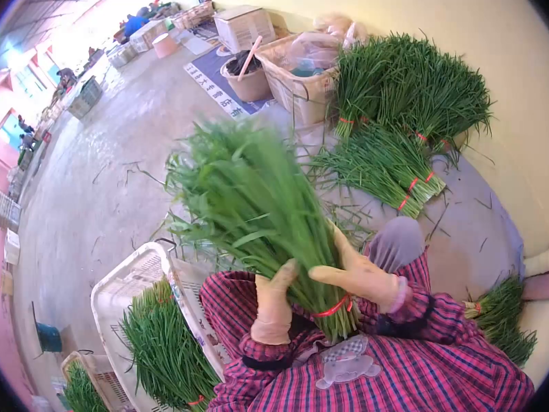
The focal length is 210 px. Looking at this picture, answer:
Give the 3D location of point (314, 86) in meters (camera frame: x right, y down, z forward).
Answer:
(0.177, -0.524, 0.810)

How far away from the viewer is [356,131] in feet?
3.112

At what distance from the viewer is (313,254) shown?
27.0 centimetres

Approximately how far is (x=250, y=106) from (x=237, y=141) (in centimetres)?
104.0

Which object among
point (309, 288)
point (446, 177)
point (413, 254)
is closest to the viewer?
point (309, 288)

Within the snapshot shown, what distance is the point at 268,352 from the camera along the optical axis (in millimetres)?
268

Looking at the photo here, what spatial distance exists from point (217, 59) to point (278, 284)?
199.6cm

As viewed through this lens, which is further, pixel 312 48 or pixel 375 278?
pixel 312 48

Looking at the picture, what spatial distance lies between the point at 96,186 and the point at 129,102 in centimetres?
106.0

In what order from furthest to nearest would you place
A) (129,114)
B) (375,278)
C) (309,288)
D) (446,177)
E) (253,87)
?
(129,114) > (253,87) > (446,177) > (309,288) > (375,278)

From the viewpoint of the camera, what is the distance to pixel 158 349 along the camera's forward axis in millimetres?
485

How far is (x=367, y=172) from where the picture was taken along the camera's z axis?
0.814m

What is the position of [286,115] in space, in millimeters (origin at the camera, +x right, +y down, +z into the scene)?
(68, -499, 1097)

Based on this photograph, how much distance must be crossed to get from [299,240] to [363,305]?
26.7 centimetres

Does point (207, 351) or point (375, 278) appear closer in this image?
point (375, 278)

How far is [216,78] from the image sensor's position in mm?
1410

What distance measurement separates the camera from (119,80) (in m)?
2.251

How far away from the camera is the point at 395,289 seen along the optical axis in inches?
9.54

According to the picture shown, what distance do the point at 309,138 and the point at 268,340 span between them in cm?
92.7

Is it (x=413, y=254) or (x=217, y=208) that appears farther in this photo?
(x=413, y=254)

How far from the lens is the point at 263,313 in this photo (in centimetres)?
29.4

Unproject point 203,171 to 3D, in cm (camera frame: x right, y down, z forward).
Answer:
(-10.0, -4.8, 28.3)

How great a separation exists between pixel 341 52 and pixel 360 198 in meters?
0.640
